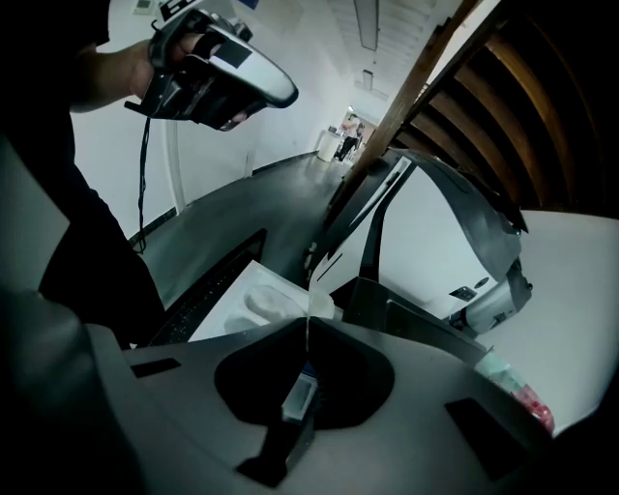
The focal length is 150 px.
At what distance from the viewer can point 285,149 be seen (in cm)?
232.3

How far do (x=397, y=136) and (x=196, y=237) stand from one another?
6.507 ft

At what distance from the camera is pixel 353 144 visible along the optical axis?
373.3 cm

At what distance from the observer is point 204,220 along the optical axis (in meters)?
1.16

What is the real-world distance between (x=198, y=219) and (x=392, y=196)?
4.771 feet

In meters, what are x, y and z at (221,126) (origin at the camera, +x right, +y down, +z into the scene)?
(-0.098, -0.136, 0.122)

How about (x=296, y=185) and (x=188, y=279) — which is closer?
(x=188, y=279)

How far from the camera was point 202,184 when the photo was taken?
124.8 centimetres

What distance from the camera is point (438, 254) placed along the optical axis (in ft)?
0.92

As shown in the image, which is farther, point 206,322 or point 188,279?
point 188,279

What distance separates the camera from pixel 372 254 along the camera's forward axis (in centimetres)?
44.5

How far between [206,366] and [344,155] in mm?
4955

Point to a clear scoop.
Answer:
[318, 304]

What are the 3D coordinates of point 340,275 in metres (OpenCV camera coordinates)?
(0.135, 0.116, 0.573)

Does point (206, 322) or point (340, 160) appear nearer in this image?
point (206, 322)

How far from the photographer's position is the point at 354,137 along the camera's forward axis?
3596mm

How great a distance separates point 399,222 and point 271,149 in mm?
2286

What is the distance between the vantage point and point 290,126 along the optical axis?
6.401 ft
